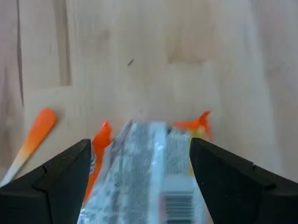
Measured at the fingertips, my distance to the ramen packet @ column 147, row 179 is 4 centimetres.
